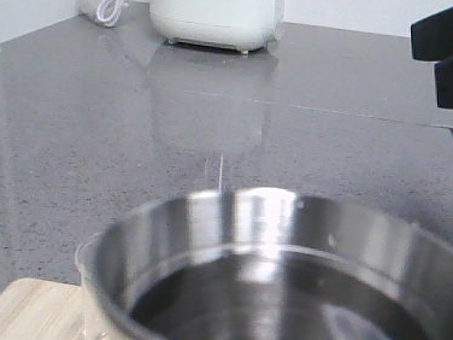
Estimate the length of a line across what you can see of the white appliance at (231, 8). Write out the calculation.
Physical span ≈ 20.8 cm
Endpoints: (149, 8), (282, 8)
Span in the image = 282 - 149 = 133 px
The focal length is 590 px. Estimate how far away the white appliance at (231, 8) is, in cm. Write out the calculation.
Depth = focal length × physical span / span in the image = 590 × 20.8 / 133 = 92.3 cm
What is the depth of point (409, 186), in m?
0.56
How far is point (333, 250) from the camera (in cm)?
11.6
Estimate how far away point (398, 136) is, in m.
0.68
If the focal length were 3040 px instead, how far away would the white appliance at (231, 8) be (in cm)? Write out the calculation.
Depth = focal length × physical span / span in the image = 3040 × 20.8 / 133 = 475.4 cm
